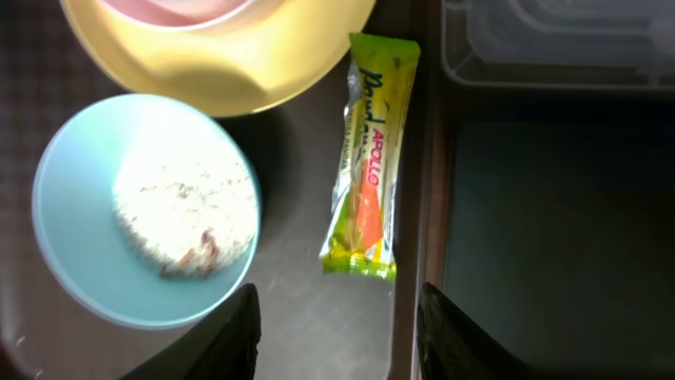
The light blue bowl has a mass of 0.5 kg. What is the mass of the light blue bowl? The light blue bowl has a mass of 0.5 kg.
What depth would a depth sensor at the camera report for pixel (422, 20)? 191mm
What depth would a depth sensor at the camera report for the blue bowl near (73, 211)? 187mm
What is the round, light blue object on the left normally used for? It is normally used for holding or serving food.
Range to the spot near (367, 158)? 182mm
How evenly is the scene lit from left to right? The lighting is uneven, with bright glare on the left and deep shadow on the right.
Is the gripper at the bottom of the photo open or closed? The gripper is open, with a clear gap between its two dark fingers.
